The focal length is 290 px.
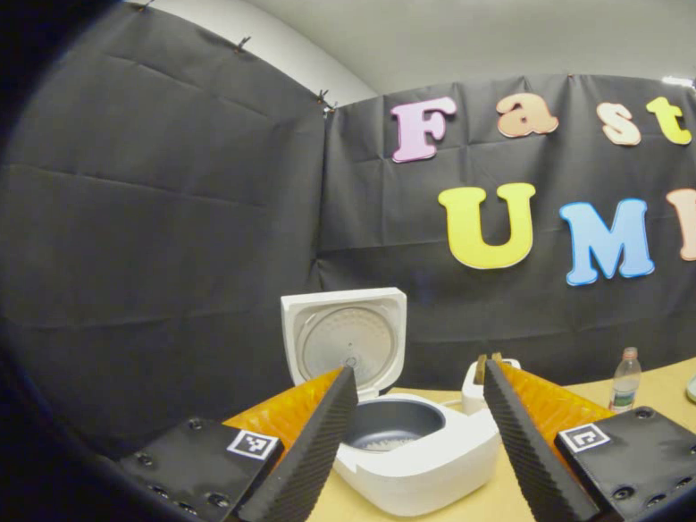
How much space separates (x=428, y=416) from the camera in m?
0.502

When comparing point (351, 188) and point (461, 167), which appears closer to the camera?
point (461, 167)

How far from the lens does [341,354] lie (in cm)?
55.6

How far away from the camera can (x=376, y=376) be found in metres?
0.597

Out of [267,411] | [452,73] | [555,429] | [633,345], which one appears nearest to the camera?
[555,429]

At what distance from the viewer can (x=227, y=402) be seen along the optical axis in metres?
0.823

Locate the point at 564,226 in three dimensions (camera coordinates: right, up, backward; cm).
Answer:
(70.9, 12.3, -73.8)

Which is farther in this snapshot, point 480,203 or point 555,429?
point 480,203

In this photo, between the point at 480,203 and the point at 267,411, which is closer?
the point at 267,411

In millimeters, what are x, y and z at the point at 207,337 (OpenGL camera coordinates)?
(-476, -285, -835)

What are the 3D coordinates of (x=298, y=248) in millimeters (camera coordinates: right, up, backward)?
(-211, 60, -1203)

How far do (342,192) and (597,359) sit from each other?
1.297 metres

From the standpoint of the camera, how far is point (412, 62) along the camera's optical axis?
2.274 m

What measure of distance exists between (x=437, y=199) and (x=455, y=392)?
0.817 metres

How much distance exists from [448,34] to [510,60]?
0.690 m

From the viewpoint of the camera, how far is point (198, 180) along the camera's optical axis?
2.809ft

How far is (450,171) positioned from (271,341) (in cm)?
101.3

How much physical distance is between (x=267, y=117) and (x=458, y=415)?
4.474 ft

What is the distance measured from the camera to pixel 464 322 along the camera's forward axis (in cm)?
90.6

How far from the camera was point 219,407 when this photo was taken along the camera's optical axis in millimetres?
793

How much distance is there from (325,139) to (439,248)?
35.72 inches

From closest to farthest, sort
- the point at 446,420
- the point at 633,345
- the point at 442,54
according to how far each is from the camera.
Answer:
the point at 446,420 < the point at 633,345 < the point at 442,54

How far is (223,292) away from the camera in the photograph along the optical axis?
3.001ft
